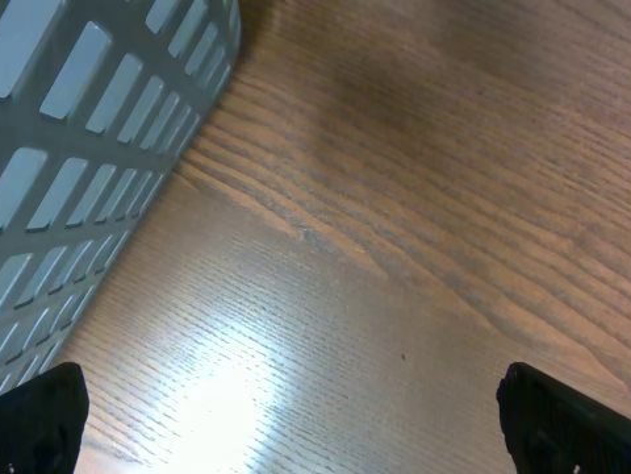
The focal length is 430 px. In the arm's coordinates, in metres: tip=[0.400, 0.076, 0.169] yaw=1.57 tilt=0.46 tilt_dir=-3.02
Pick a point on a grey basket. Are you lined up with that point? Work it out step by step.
Grey basket: at (55, 182)
Going straight down, the gripper lands at: (303, 289)
Error right in the image ≈ -0.075 m
Error up in the image ≈ 0.051 m
Image right, in the arm's axes = (cos(yaw), sin(yaw)) = (cos(1.57), sin(1.57)) = (0.001, 1.000)
Image up, in the arm's axes = (-sin(yaw), cos(yaw)) = (-1.000, 0.001)
Move = error right × image right + error up × image up = -0.075 × (0.001, 1.000) + 0.051 × (-1.000, 0.001) = (-0.051, -0.075) m
Goal = tip + move = (0.400, 0.076) + (-0.051, -0.075) = (0.349, 0.001) m
Length of the move = √((-0.051)² + (-0.075)²) = 0.091 m
Lined up (within 0.02 m)? 0.091 ≥ 0.02, so no
